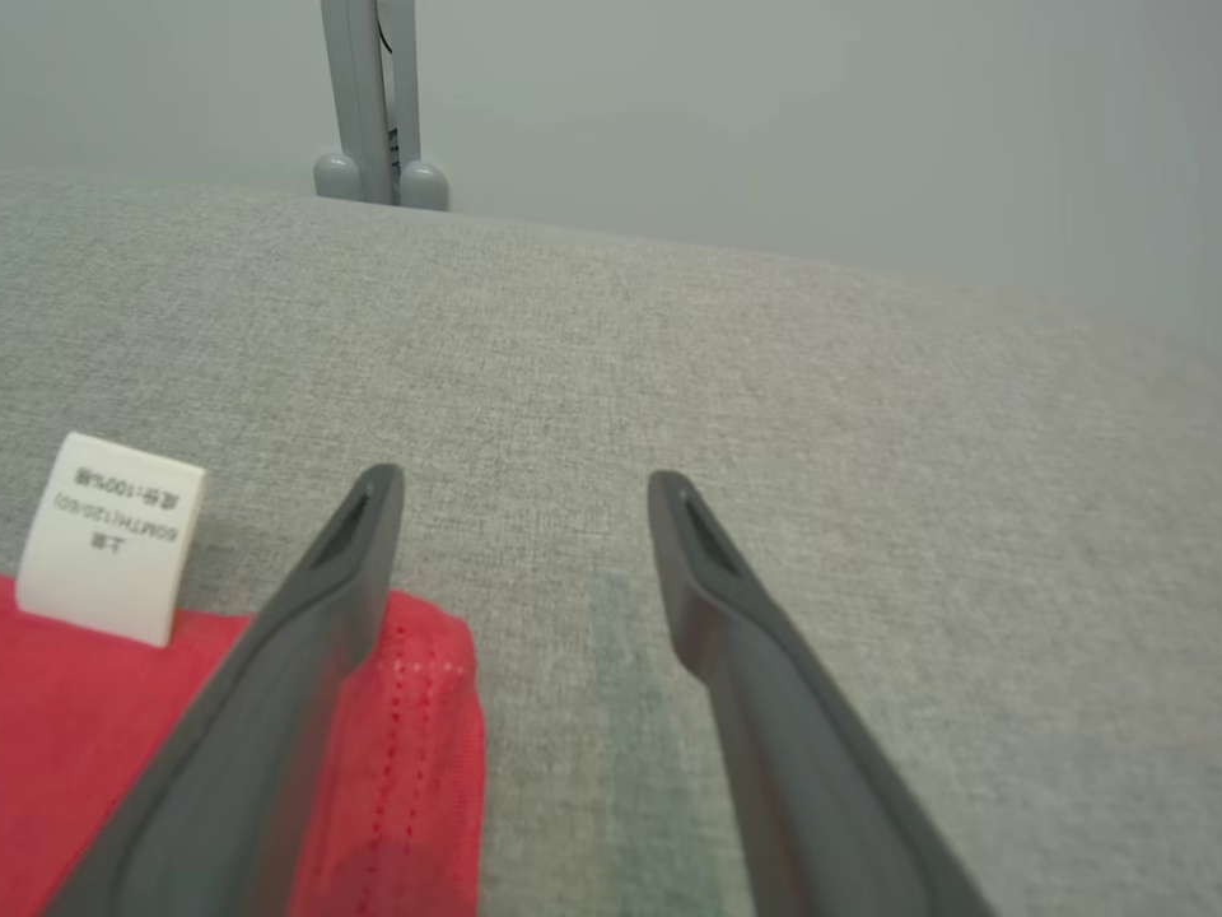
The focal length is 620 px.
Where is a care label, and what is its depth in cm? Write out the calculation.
Location: (112, 526)
Endpoints: (88, 626), (133, 450)
Size in the image = sqrt((133 - 88)^2 + (626 - 450)^2) = 182 px
Actual size ≈ 3.0 cm
Depth = focal length * actual size / size in the image = 620 * 3.0 / 182 = 10.2 cm
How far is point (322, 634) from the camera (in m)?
0.074
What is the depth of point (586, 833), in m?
0.098
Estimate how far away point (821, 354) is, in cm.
19.0
